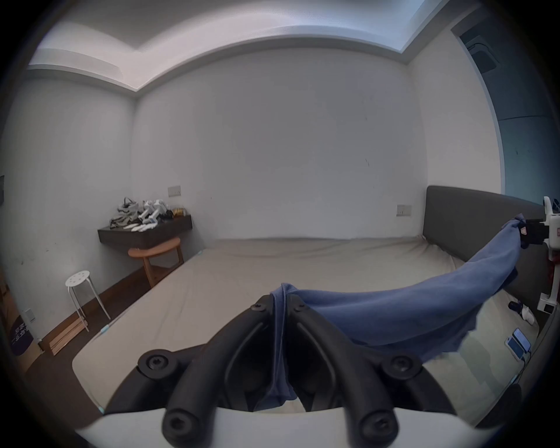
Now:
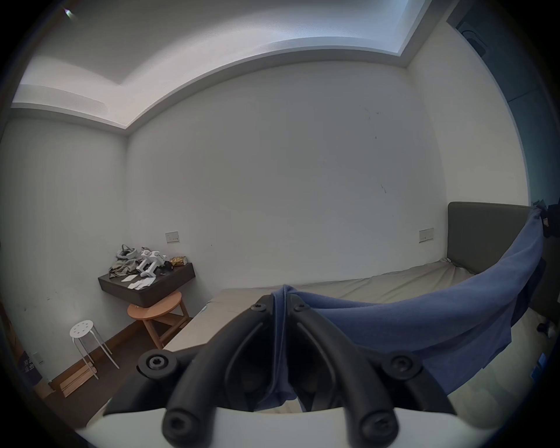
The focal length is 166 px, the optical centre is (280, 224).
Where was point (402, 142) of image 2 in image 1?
[389, 128]
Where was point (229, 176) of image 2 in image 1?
[234, 138]
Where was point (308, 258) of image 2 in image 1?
[295, 215]
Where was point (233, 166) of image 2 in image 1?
[238, 130]
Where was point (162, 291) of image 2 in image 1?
[163, 235]
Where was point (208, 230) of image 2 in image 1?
[209, 184]
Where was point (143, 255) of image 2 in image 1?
[146, 206]
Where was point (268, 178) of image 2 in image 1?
[268, 142]
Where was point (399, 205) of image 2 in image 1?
[380, 179]
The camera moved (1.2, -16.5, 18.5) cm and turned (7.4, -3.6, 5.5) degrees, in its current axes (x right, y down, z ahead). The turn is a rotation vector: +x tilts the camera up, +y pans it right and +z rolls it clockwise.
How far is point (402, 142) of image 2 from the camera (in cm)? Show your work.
In image 1: (389, 128)
Lens distortion: too large to triangulate
Depth ≈ 94.3 cm
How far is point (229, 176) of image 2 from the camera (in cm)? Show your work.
In image 1: (234, 138)
Lens distortion: too large to triangulate
Depth ≈ 117.1 cm
